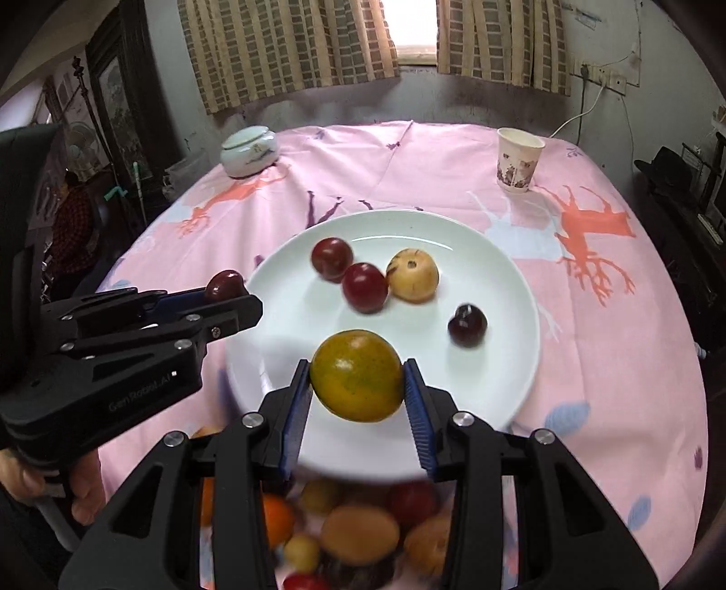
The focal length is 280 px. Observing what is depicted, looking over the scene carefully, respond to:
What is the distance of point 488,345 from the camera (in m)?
0.20

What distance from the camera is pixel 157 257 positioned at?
378 mm

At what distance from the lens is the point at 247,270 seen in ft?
1.00

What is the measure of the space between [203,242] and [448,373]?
1.252 ft

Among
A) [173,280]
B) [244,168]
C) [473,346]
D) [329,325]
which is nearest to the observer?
[473,346]

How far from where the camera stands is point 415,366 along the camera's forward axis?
108 millimetres

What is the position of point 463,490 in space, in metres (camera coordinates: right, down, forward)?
(0.023, 0.044, 0.048)

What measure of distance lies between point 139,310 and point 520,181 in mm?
445

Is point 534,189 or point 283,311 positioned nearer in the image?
point 283,311

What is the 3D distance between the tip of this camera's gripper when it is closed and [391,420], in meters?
0.07

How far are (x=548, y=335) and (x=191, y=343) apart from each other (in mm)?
251

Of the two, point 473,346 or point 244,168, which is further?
point 244,168

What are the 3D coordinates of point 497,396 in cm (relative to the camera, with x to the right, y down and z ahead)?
(9.4, 6.8, 16.6)

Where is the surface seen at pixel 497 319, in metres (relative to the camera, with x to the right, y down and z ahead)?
(0.114, 0.019, 0.211)

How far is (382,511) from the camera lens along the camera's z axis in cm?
12.7

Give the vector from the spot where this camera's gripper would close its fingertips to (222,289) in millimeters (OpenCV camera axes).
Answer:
(-78, -41, 13)

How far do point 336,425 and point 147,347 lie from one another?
0.471 ft

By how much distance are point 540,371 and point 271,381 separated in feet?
0.71

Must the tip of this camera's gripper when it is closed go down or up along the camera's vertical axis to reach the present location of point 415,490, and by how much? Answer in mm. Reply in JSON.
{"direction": "down", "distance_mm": 77}

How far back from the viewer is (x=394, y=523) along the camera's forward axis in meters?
0.12

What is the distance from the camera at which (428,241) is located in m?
0.28

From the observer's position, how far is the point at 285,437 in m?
0.07

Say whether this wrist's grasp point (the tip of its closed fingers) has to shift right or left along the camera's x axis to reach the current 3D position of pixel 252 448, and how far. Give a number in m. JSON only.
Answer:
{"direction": "left", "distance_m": 0.031}

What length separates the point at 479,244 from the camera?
0.24 m

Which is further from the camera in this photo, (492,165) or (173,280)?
(492,165)

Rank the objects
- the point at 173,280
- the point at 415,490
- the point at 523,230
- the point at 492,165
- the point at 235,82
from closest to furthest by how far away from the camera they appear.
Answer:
the point at 415,490 → the point at 523,230 → the point at 173,280 → the point at 492,165 → the point at 235,82

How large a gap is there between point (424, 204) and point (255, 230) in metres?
0.23
